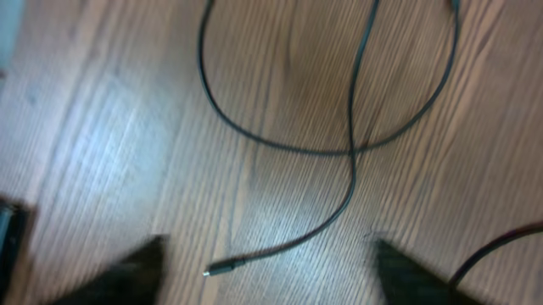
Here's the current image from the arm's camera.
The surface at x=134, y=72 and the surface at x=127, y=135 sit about 61 mm from each other.
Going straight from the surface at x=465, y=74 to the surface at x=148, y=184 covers 313 mm.
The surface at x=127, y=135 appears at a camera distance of 265 mm.
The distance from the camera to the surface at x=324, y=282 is 262 mm.
